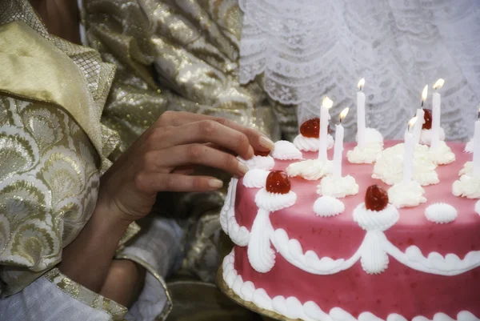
**How long is it, the lit candle at (x=339, y=146) (m)?**
0.060

**The lit candle at (x=339, y=146) width (m)?**
0.006

**Longest side of the white candle at (x=361, y=114) — how long (m)?**
0.067

**The white candle at (x=361, y=114) — how wide is it in reality (m)?**
0.007

